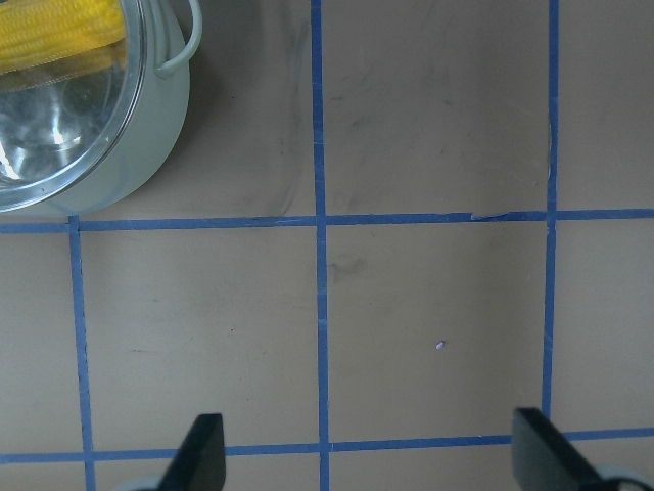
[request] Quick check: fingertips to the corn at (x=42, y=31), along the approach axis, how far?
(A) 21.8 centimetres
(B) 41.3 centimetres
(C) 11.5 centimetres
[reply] (A)
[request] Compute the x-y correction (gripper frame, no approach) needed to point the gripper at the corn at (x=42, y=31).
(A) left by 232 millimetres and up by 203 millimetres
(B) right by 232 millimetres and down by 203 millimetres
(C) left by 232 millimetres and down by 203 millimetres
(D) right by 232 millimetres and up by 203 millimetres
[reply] (A)
